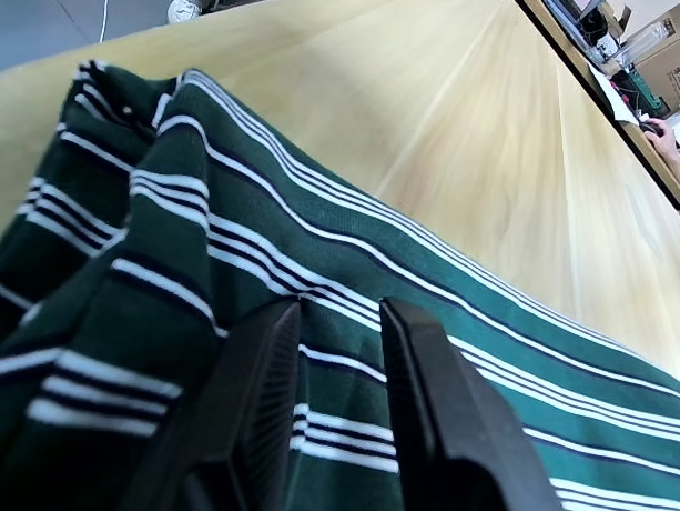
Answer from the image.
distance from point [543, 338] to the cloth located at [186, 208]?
About 16 cm
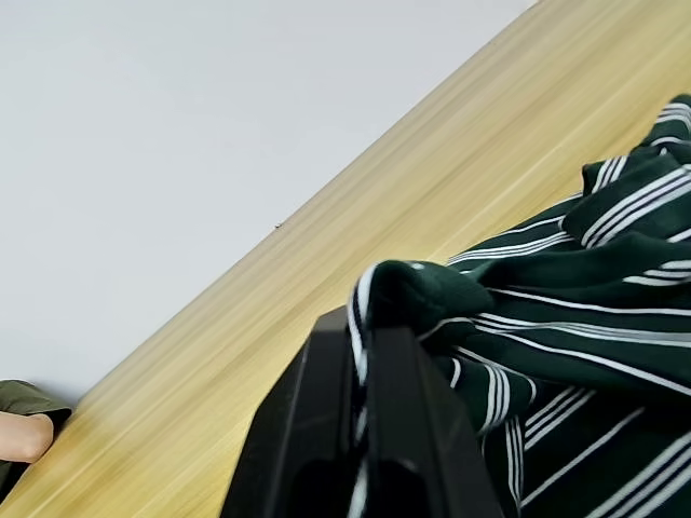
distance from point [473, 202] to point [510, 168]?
About 5 cm
